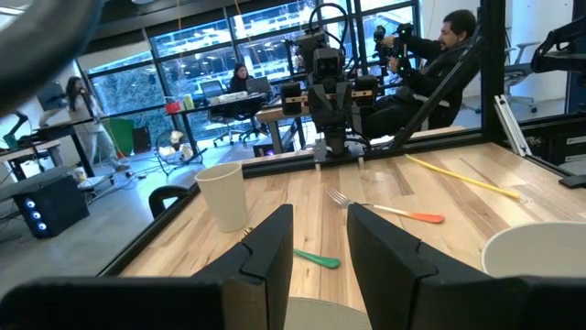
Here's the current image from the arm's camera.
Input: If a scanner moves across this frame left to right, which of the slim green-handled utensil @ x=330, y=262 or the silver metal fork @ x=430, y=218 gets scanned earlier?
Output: the slim green-handled utensil
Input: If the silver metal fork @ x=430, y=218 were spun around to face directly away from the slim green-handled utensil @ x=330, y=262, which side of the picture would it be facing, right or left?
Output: right
